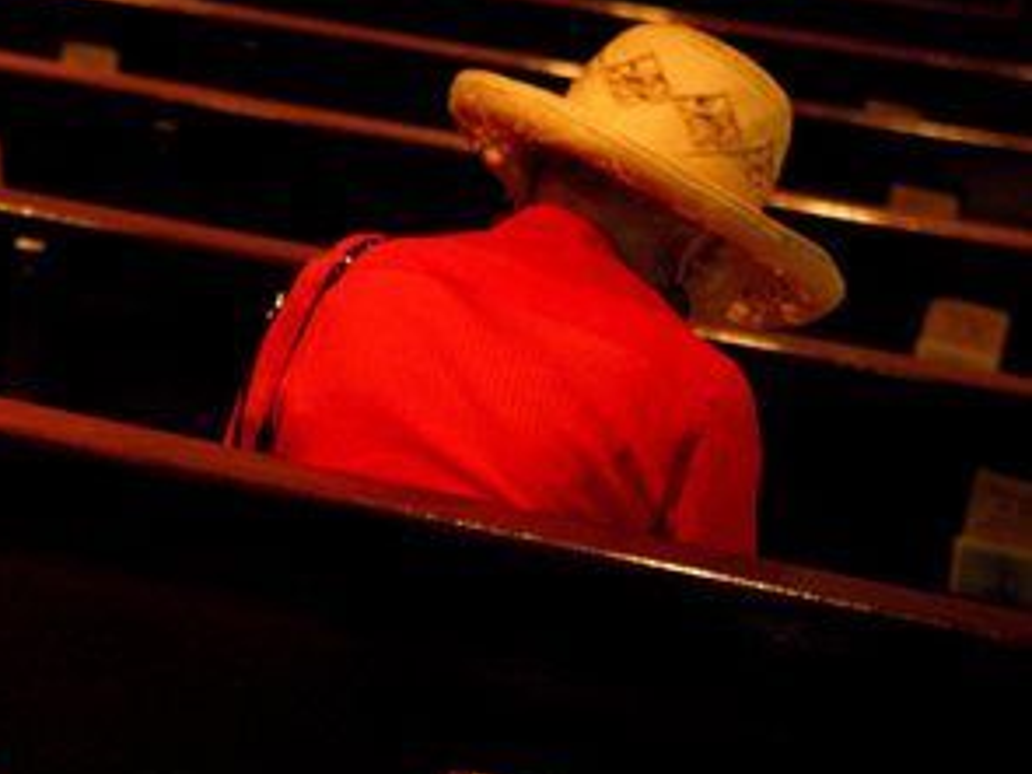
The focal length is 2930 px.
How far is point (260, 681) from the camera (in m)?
1.996
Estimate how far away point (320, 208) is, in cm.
305.0
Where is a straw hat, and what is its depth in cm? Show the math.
Pixel: (673, 159)
Opposite edges: (467, 71), (841, 278)
Size in pixels = sqrt((841 - 467)**2 + (278 - 71)**2) = 427 px
Actual size ~ 33.9 cm
Distance from the camera = focal length * actual size / size in pixels = 2930 * 33.9 / 427 = 232.6 cm
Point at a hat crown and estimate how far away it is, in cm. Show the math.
Pixel: (690, 106)
Opposite edges: (596, 57), (785, 152)
Size in pixels = sqrt((785 - 596)**2 + (152 - 57)**2) = 212 px
Actual size ~ 16.8 cm
Distance from the camera = focal length * actual size / size in pixels = 2930 * 16.8 / 212 = 232.2 cm
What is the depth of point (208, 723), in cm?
203.4
